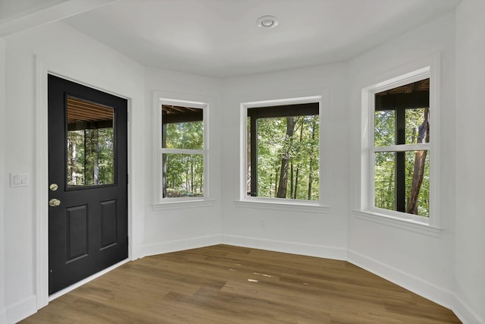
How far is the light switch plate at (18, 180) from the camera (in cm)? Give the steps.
Endpoints: (9, 180), (29, 180)
Real size ~ 15.6 cm
Size in the image = 29 - 9 = 20 px
Focal length ~ 250 px
Depth = focal length * real size / size in the image = 250 * 15.6 / 20 = 195.0 cm
